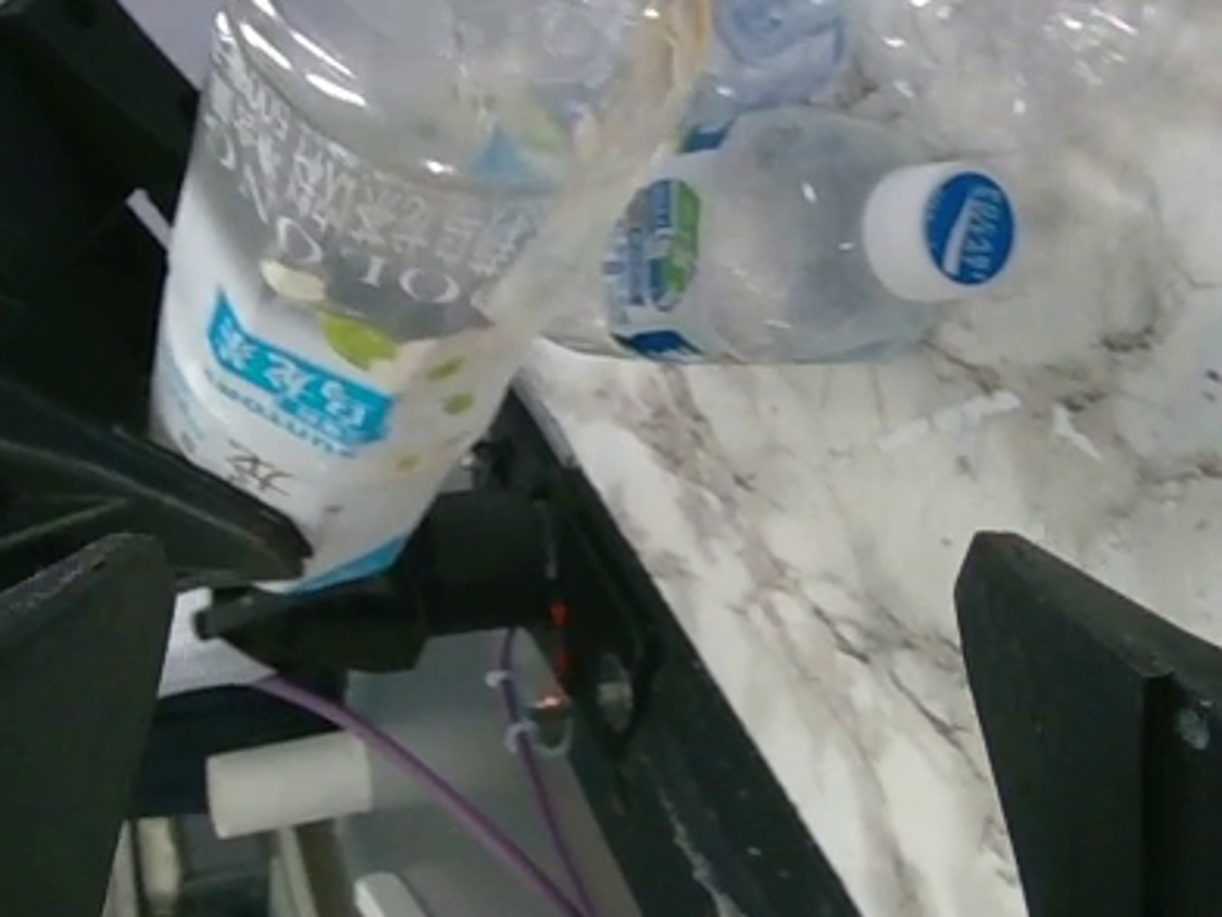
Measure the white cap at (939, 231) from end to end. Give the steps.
Real size ≈ 3.3 cm
Endpoints: (863, 242), (1015, 221)
Size in pixels = √((1015 - 863)² + (242 - 221)²) = 153 px
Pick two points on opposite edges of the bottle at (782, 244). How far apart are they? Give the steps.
Real size ≈ 6.2 cm
Endpoints: (782, 110), (782, 363)
Size in pixels = 363 - 110 = 253 px
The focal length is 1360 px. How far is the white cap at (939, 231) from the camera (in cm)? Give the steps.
Distance = focal length · real size / size in pixels = 1360 · 3.3 / 153 = 29.3 cm
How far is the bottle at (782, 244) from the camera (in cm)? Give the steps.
Distance = focal length · real size / size in pixels = 1360 · 6.2 / 253 = 33.3 cm
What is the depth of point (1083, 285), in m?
0.307
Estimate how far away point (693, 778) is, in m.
0.503
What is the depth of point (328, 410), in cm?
21.7
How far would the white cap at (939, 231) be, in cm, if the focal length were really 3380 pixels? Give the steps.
Distance = focal length · real size / size in pixels = 3380 · 3.3 / 153 = 72.9 cm
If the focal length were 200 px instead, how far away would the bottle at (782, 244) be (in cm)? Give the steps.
Distance = focal length · real size / size in pixels = 200 · 6.2 / 253 = 4.9 cm
